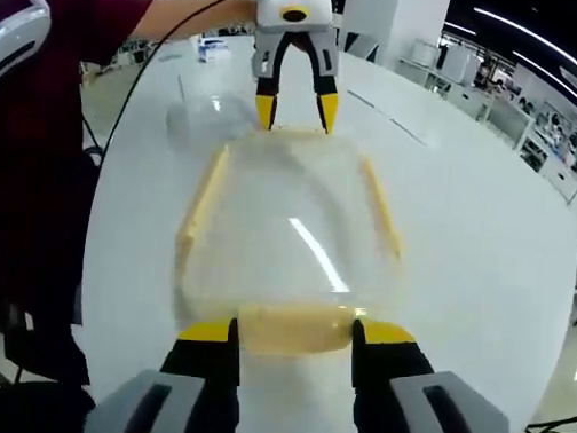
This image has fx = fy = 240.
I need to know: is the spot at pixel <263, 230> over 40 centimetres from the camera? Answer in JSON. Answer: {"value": false}
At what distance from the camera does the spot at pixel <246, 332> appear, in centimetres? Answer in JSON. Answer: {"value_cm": 12.0}
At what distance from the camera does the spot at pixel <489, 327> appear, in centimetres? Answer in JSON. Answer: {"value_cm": 17.1}
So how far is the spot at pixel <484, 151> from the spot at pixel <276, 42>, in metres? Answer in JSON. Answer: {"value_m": 0.635}
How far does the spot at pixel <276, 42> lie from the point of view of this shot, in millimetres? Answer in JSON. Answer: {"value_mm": 227}
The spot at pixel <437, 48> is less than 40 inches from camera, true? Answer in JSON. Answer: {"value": false}
